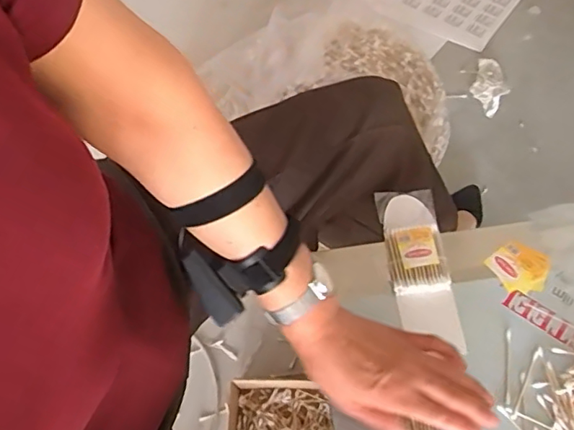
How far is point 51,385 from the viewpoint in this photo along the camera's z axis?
24.5cm

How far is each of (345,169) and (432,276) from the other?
153 millimetres

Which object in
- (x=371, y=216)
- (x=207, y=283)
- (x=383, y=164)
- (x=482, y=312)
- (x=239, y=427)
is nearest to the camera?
(x=207, y=283)

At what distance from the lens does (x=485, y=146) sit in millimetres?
1171

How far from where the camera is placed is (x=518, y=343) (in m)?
0.528

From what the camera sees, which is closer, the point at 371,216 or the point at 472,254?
the point at 472,254

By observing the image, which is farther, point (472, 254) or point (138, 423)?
point (472, 254)

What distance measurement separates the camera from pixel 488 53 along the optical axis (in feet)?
4.032

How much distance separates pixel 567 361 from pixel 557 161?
2.366 ft

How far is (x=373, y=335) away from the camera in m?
0.467

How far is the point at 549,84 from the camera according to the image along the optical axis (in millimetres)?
1197

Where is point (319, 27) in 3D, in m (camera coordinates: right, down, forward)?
(0.061, -0.351, 0.996)

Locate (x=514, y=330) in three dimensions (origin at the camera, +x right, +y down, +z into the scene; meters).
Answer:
(0.228, 0.115, 0.534)

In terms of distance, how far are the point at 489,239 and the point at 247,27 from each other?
3.383 ft

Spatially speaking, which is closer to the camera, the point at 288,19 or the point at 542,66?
the point at 288,19

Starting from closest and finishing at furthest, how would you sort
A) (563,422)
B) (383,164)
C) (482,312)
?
(563,422) < (482,312) < (383,164)

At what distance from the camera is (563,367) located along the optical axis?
1.661ft

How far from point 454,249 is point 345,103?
0.676ft

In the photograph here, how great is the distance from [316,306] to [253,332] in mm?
610

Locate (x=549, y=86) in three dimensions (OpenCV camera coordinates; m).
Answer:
(0.588, -0.286, 1.193)

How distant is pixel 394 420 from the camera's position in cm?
46.7

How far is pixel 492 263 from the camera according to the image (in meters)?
0.567

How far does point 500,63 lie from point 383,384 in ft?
3.310
